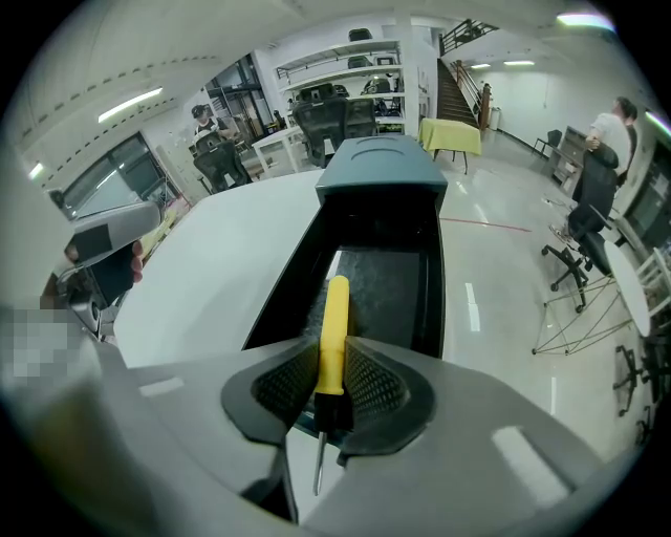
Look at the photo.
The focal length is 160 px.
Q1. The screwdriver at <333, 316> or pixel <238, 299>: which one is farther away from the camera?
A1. pixel <238, 299>

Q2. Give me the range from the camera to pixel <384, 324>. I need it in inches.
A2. ~5.7 inches

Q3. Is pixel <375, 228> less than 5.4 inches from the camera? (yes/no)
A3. no

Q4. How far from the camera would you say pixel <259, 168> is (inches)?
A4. ~124.0 inches

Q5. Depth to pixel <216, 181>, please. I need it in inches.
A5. ~62.9 inches

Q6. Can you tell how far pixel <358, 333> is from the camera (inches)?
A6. ~5.7 inches

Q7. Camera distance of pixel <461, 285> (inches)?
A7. ~34.7 inches

